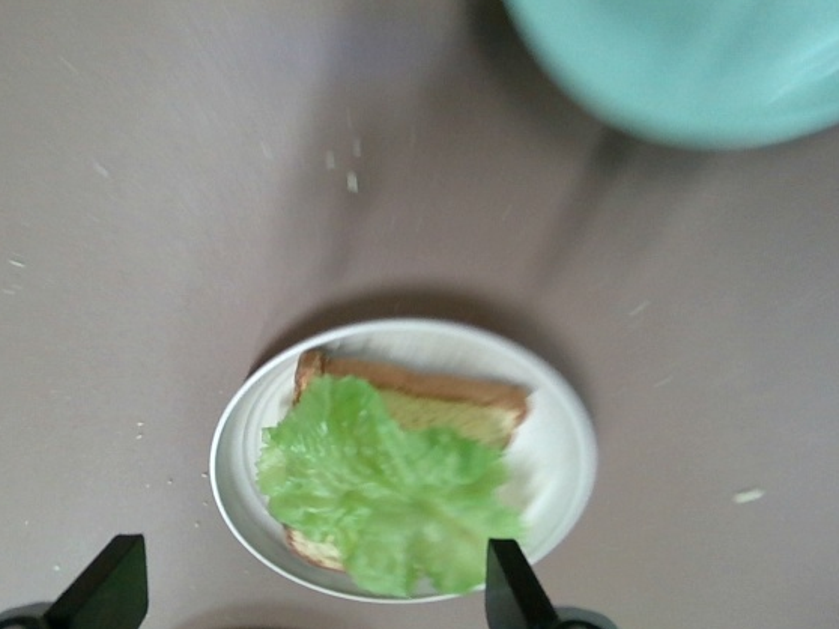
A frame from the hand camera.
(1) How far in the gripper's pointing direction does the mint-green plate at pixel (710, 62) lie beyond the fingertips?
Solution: About 7.0 centimetres.
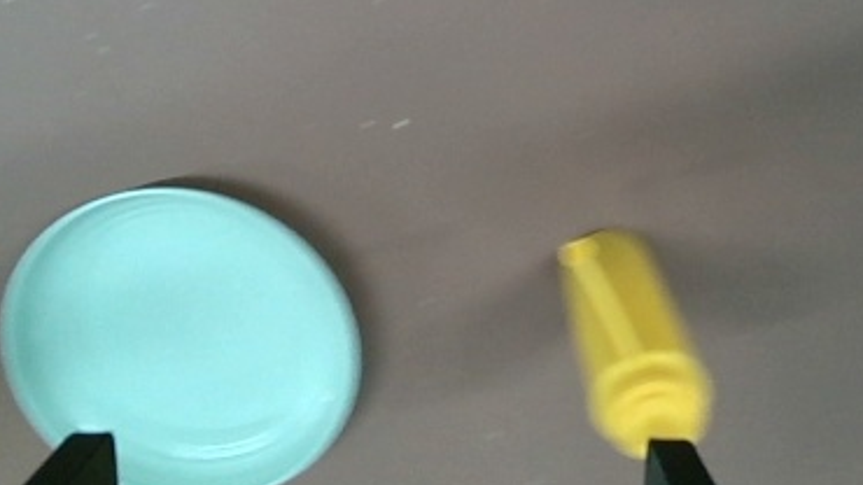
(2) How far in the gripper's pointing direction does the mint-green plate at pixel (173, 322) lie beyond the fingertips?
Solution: About 35.4 centimetres.
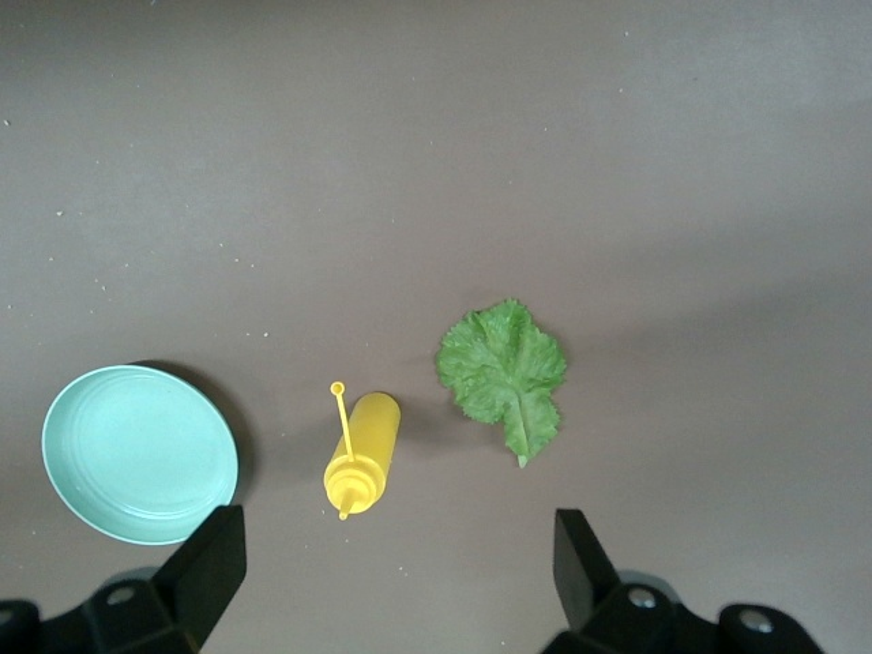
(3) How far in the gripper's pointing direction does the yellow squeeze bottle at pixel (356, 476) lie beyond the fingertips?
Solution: About 22.0 centimetres.
